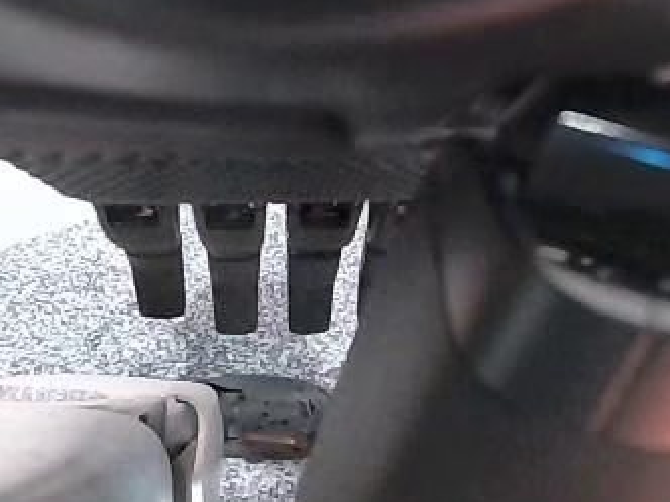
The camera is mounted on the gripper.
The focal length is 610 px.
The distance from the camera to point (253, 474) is 18.2 inches.
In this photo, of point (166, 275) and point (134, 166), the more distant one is point (166, 275).
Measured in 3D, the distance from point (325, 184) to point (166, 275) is 3.4 inches.
